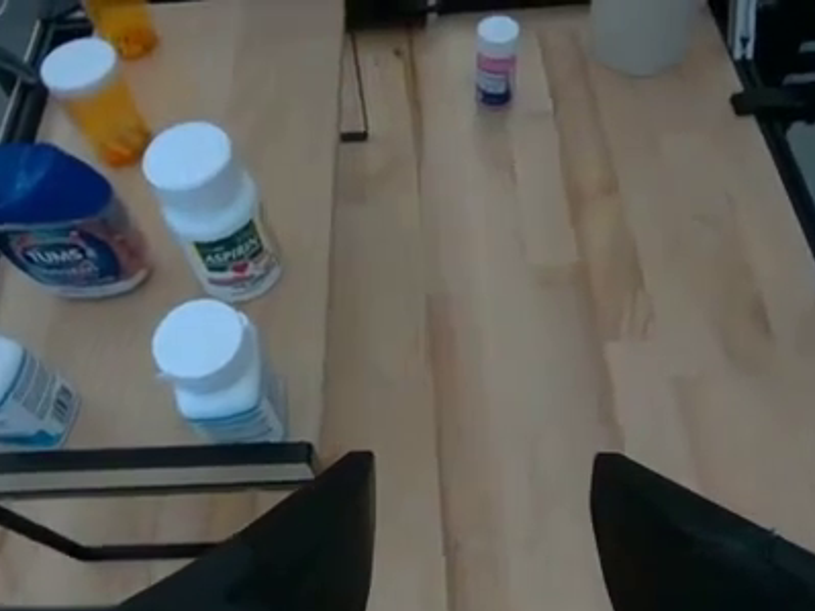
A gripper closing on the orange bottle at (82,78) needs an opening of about 3.7 cm.
